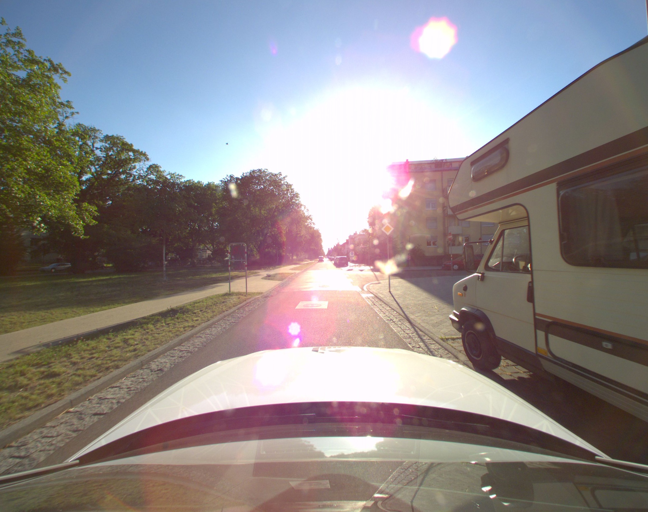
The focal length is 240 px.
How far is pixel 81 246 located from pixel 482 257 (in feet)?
106

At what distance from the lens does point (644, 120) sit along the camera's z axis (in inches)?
54.8

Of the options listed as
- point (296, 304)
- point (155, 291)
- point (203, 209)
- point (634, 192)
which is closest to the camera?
point (634, 192)

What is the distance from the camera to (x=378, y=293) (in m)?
10.3

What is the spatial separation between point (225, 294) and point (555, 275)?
413 inches

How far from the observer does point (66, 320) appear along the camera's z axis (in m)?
5.92

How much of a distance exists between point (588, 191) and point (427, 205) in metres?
36.2

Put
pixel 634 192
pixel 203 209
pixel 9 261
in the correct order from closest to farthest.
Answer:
pixel 634 192
pixel 9 261
pixel 203 209

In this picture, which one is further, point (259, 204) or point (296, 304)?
point (259, 204)

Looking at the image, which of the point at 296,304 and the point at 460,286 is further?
the point at 296,304

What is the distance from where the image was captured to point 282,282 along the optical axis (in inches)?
632

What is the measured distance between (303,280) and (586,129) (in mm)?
15100

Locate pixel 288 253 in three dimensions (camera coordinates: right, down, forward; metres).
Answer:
(-10.09, -0.29, 60.67)

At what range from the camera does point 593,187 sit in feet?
5.77

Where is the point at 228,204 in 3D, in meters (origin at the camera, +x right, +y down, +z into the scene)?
(-11.58, -5.74, 28.02)

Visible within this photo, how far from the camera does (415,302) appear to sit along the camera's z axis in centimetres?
793

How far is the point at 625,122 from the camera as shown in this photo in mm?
1487

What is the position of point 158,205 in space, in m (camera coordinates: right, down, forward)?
(-9.82, -2.79, 14.04)

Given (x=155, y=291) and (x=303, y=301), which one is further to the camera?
(x=155, y=291)

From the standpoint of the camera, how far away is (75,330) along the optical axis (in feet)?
16.8

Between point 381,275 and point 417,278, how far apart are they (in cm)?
358

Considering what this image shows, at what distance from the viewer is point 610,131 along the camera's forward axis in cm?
156

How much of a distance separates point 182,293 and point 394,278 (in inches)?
504
